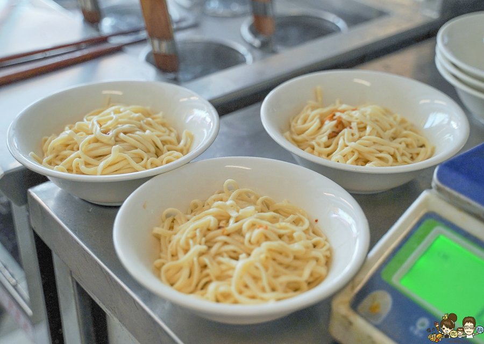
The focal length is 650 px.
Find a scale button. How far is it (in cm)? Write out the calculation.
Location: (375, 306)
Endpoints: (364, 317), (388, 293)
Span in the image = sqrt((388 - 364)^2 + (317 - 293)^2) = 34 px
Real span: about 2.1 cm
Depth = focal length * real span / span in the image = 650 * 2.1 / 34 = 40.1 cm
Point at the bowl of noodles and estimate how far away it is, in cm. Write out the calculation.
Location: (242, 238)
Endpoints: (113, 234), (369, 238)
Span in the image = sqrt((369 - 113)^2 + (238 - 234)^2) = 256 px
Real span: about 17.8 cm
Depth = focal length * real span / span in the image = 650 * 17.8 / 256 = 45.2 cm
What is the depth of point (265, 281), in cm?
42.5
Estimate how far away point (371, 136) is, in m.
0.552
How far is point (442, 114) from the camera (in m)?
0.571
